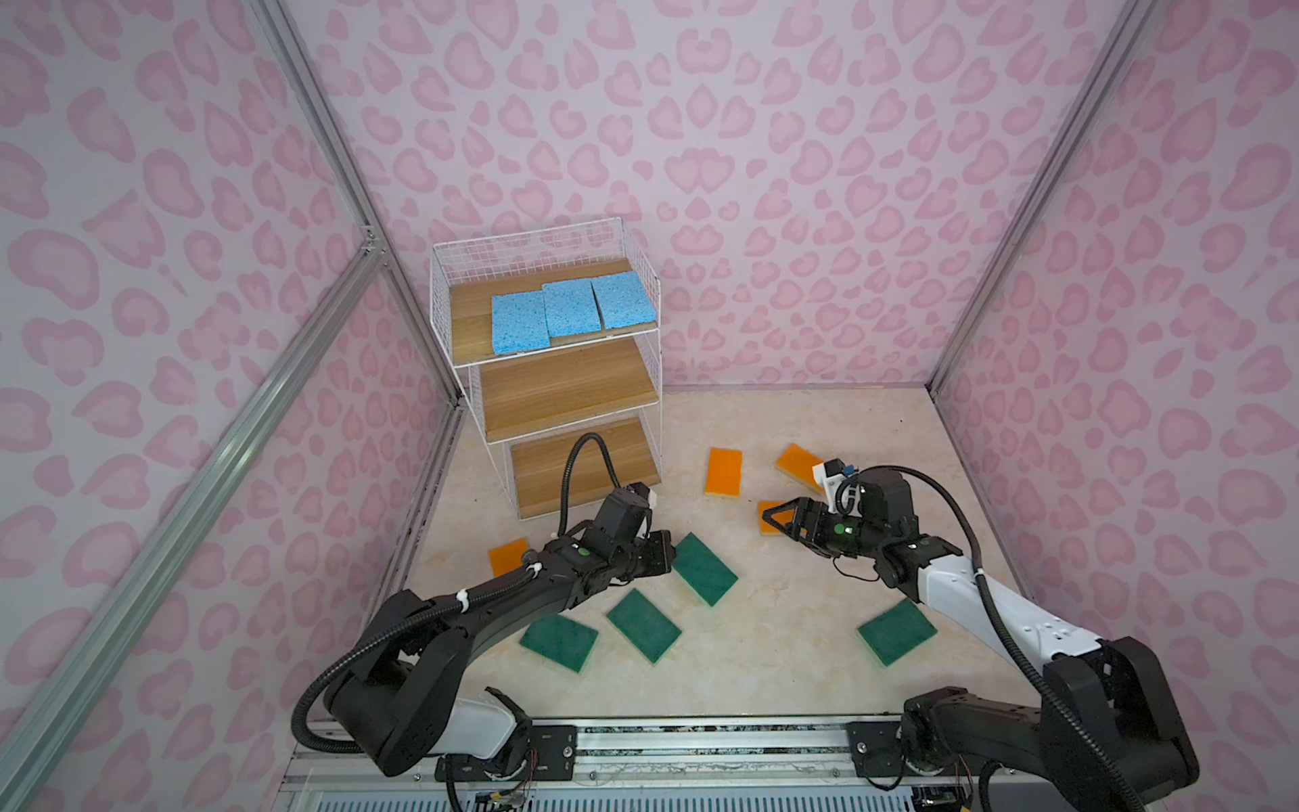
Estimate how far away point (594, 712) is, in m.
0.792
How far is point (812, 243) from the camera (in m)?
0.989
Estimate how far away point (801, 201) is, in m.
0.933
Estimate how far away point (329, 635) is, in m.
0.844
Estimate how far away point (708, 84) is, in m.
0.797
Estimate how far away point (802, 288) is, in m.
1.065
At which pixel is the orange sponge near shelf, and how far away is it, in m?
(724, 467), 1.073 m
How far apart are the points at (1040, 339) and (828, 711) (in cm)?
76.5
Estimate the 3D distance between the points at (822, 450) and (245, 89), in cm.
112.3
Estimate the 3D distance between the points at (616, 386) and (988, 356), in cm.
79.7
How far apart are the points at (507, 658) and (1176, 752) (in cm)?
81.2
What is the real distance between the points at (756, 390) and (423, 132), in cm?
83.6
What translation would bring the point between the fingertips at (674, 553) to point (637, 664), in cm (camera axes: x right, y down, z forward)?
-6.1, 17.4, -3.8
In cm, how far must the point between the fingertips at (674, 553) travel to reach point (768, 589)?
19.0
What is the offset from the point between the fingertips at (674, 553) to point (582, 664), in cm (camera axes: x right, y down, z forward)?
-15.0, 16.8, -5.0
